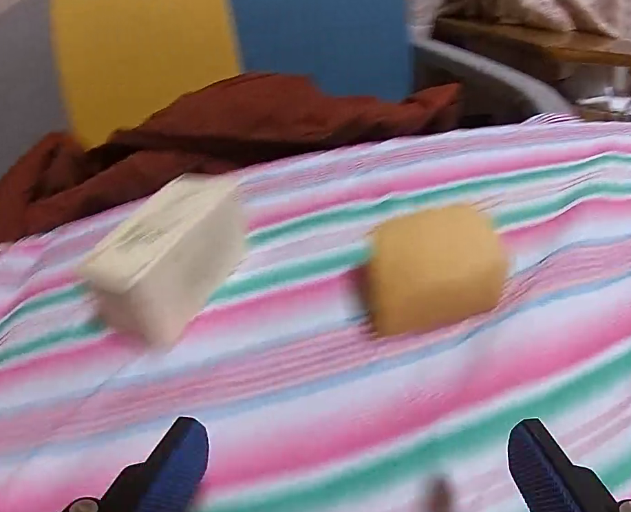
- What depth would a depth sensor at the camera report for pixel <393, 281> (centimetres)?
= 18.7
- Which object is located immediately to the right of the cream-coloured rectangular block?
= A tan, rounded block
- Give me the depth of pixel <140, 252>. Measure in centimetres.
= 19.8
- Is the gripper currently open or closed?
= The gripper is open.
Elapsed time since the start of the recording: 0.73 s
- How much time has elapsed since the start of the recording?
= 0.73 s
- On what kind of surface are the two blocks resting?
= A multicoloured striped cloth
